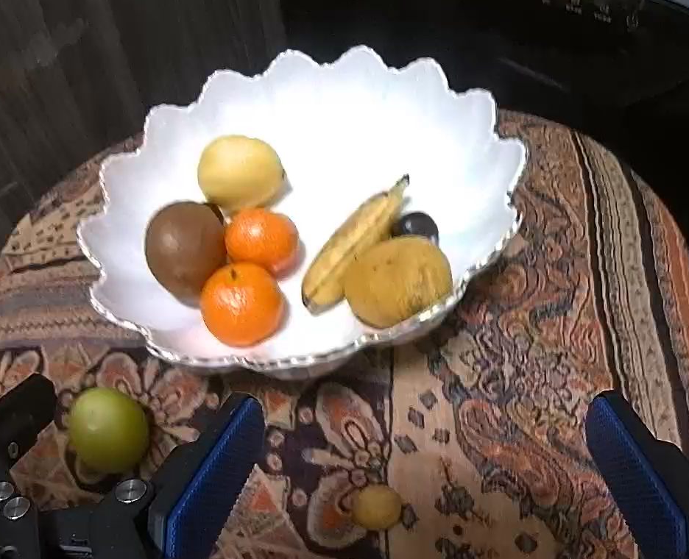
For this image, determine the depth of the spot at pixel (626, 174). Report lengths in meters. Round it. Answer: It's roughly 0.31 m from the lens.
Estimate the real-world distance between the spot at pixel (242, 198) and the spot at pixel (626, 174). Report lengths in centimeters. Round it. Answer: About 30 cm.
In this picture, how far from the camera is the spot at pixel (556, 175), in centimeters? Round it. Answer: About 32 cm from the camera.
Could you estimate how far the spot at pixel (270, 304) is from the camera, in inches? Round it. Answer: Somewhere near 10 in.
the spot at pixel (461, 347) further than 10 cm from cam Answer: Yes
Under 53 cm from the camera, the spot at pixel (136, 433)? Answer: Yes
